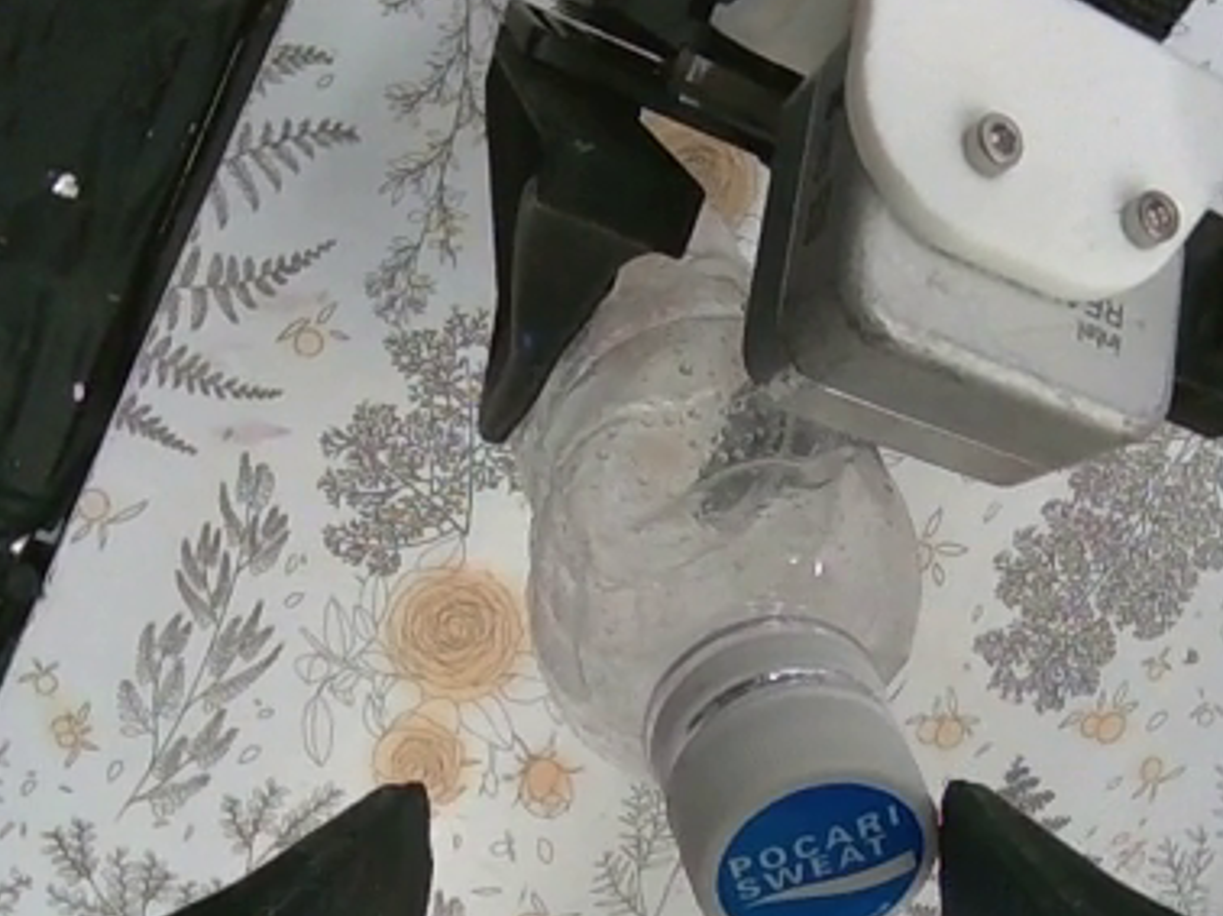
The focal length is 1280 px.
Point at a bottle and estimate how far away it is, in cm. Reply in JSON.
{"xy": [726, 587], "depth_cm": 16.6}
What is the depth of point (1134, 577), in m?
0.42
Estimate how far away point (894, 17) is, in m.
0.12
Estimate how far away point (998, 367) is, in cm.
12.7
